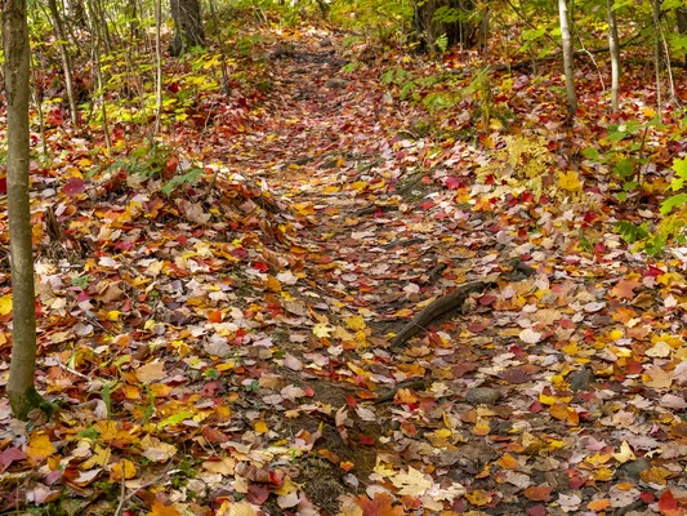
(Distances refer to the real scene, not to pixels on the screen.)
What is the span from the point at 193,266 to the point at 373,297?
1335mm

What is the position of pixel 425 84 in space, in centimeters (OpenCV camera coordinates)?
(110, -232, 851)

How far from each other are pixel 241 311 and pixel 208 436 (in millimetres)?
1174

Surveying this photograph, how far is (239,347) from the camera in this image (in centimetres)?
355

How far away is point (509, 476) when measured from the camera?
309 centimetres

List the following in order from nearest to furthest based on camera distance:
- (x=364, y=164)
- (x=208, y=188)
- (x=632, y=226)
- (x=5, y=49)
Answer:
(x=5, y=49)
(x=632, y=226)
(x=208, y=188)
(x=364, y=164)

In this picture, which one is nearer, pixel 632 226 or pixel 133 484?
pixel 133 484

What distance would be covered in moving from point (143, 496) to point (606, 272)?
347 centimetres

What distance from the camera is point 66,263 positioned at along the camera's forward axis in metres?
4.10

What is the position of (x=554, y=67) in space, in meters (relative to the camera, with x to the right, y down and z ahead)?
(2.82, -2.54, 8.48)

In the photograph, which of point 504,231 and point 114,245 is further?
point 504,231

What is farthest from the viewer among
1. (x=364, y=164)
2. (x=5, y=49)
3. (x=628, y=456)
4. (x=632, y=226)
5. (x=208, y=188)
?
(x=364, y=164)

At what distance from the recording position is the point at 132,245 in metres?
4.33

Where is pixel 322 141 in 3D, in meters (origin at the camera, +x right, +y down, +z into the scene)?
(-0.27, -1.55, 8.49)

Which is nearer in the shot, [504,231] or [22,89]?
[22,89]

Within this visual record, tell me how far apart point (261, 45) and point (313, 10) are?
4506 millimetres

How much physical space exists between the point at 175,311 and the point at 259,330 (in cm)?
50

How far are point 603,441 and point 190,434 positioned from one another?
205 cm

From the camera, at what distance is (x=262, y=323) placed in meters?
3.84

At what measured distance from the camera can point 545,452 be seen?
3217 millimetres

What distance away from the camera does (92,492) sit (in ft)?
7.70

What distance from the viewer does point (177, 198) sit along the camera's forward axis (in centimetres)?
496

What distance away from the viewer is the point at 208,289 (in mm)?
4019
